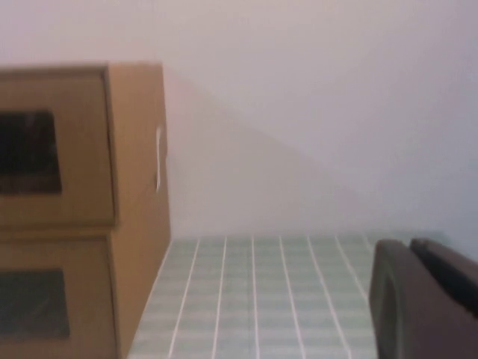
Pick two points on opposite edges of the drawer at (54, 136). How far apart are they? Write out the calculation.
Physical span ≈ 14.5 cm
Opposite edges: (53, 71), (57, 223)
Span in pixels = √((57 - 53)² + (223 - 71)²) = 152 px
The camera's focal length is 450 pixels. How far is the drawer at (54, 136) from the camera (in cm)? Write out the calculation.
Distance = focal length × physical span / span in pixels = 450 × 14.5 / 152 = 42.9 cm
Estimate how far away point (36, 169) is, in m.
0.44
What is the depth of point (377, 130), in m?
0.73
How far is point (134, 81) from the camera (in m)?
0.53
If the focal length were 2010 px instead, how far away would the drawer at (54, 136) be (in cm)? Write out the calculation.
Distance = focal length × physical span / span in pixels = 2010 × 14.5 / 152 = 191.7 cm
